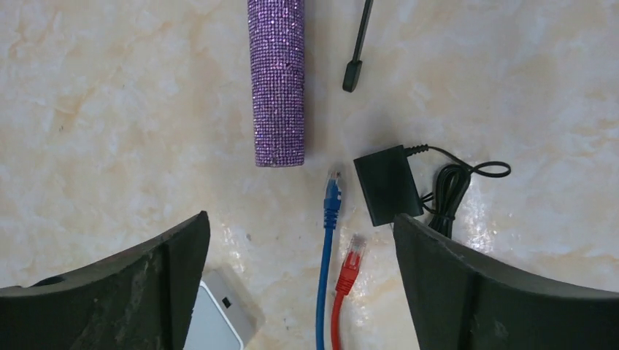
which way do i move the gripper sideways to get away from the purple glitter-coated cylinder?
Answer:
right
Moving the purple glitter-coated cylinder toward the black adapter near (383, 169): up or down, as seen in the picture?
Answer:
down
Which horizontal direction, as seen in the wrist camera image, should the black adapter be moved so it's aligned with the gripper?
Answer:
left
